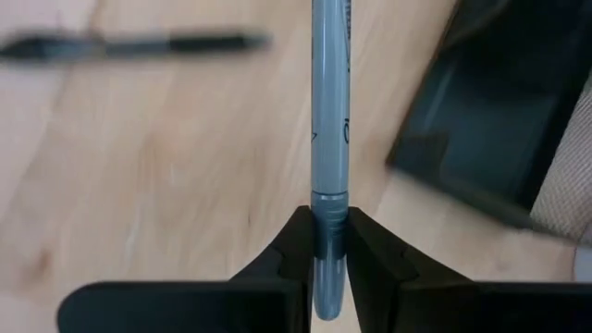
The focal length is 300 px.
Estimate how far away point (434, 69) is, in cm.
19.0
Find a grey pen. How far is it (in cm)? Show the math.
Position in the image: (330, 121)
Edge pixels: (312, 160), (348, 160)
Size in pixels = 348 - 312 = 36 px
True size ≈ 1.1 cm
Distance = focal length × true size / size in pixels = 300 × 1.1 / 36 = 9.2 cm
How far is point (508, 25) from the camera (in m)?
0.199
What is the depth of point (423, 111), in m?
0.188
